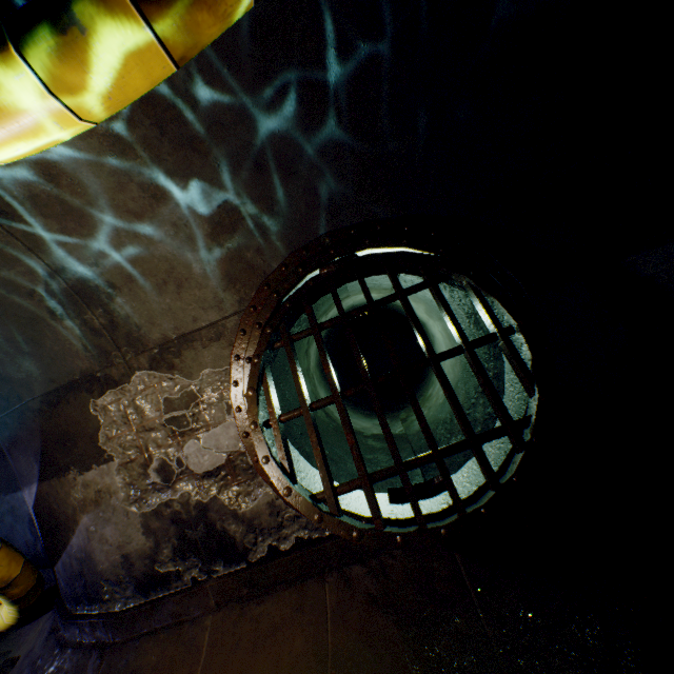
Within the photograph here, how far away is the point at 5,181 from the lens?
2.59 meters

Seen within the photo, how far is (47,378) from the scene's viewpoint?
365 cm

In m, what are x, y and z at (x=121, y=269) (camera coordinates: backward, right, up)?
(-3.26, -2.08, 0.66)

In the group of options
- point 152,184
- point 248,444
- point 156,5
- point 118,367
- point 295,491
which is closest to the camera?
point 156,5

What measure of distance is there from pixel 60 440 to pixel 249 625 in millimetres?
2801

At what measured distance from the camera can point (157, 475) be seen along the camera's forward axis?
3.68 m

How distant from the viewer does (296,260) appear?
10.9 ft

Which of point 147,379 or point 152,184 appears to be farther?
point 147,379

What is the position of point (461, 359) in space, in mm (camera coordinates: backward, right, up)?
(-5277, 1954, -355)

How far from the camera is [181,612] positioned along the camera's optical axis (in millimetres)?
3537

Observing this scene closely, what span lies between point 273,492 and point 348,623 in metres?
1.31

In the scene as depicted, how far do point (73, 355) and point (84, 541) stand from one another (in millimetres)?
2129

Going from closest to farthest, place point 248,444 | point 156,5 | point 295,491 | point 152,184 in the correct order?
point 156,5, point 295,491, point 152,184, point 248,444

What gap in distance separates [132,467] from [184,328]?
1.66 m

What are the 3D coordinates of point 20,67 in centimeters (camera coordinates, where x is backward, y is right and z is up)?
(-136, -128, 109)

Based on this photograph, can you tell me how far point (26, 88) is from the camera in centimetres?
140

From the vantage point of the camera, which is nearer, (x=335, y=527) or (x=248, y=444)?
(x=335, y=527)

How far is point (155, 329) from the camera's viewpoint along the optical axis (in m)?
3.54

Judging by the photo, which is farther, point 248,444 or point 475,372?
point 248,444

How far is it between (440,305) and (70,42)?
2.81 meters

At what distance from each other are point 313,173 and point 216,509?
3554mm

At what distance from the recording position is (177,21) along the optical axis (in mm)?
1433

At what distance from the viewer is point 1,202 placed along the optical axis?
8.84ft
